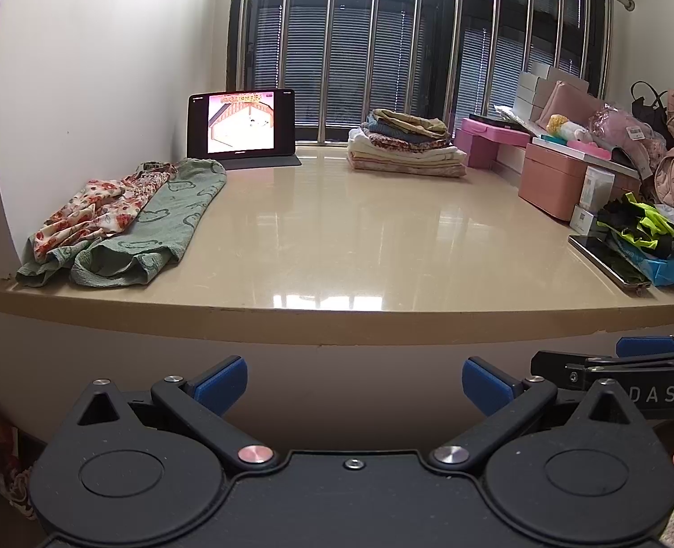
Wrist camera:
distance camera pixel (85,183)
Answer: 44.1 cm.
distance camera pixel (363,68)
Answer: 89.1 cm.
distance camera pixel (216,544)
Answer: 3.6 cm.
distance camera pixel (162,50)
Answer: 59.1 cm.
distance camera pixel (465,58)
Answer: 89.4 cm.
